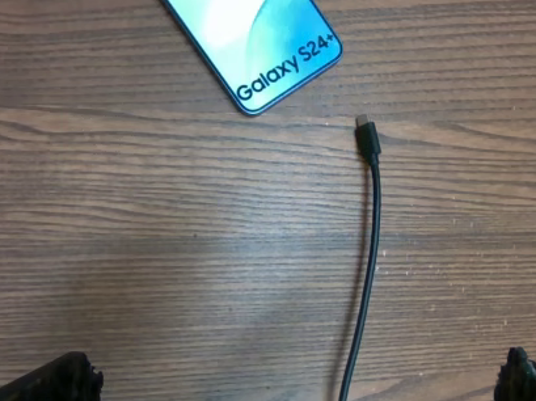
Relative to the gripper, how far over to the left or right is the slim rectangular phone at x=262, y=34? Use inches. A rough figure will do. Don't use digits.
Left: one inch
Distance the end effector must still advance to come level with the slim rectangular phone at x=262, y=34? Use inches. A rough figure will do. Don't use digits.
Eight inches
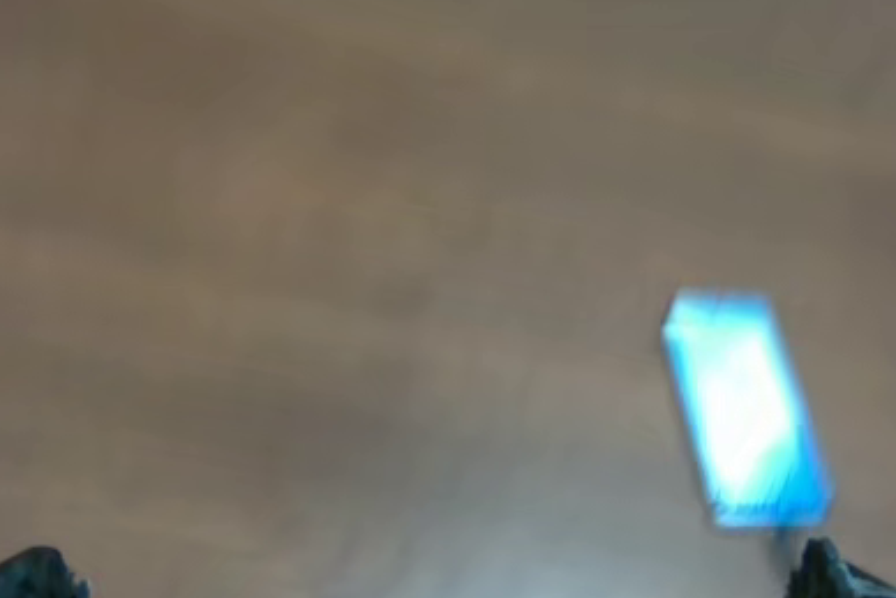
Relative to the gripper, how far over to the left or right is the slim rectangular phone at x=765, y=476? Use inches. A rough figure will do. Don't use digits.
Right: eight inches
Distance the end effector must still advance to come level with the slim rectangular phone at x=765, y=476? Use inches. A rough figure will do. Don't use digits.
Twelve inches
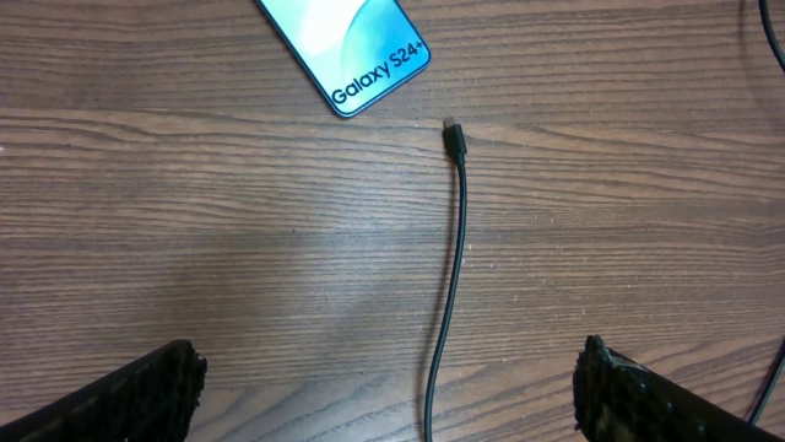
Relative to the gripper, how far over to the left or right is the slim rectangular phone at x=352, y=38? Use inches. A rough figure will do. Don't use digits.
Left: one inch
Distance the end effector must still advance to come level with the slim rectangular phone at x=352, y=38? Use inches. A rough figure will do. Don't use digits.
Eight inches
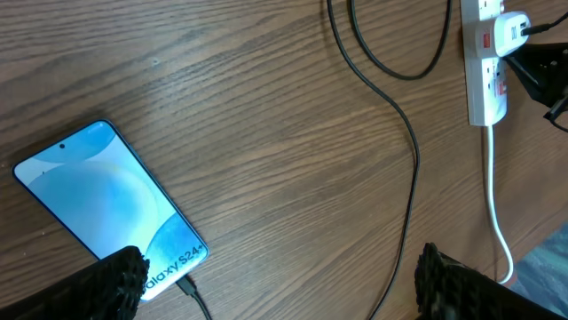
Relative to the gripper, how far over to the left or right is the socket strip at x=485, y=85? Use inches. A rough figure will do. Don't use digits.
Right: eleven inches
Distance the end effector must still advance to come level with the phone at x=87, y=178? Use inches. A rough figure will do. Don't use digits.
Five inches
